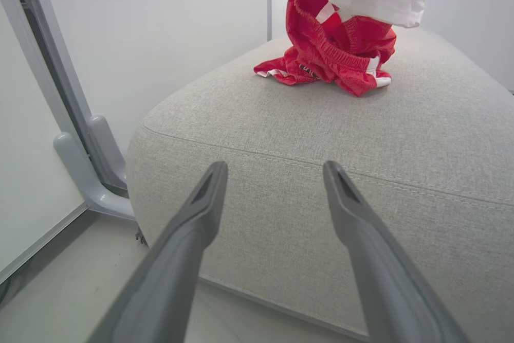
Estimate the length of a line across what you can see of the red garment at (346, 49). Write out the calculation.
True span ~ 12.6 cm
Opposite edges: (286, 19), (380, 66)
Apparent span = sqrt((380 - 286)**2 + (66 - 19)**2) = 105 px
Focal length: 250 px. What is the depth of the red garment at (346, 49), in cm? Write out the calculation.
Distance from the camera = focal length * true span / apparent span = 250 * 12.6 / 105 = 30.0 cm
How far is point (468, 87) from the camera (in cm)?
32.9
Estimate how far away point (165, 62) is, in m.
0.701
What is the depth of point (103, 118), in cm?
54.5
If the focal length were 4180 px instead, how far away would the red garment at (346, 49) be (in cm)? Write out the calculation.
Distance from the camera = focal length * true span / apparent span = 4180 * 12.6 / 105 = 501.6 cm
